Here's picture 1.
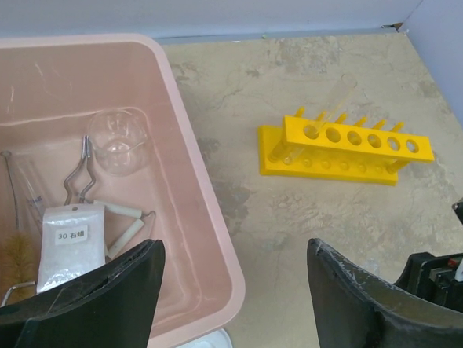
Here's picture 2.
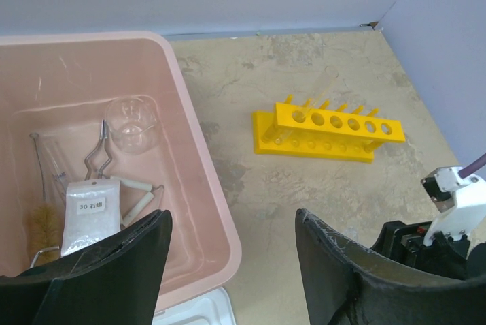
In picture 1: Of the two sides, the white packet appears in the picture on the left.
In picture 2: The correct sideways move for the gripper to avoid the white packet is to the right.
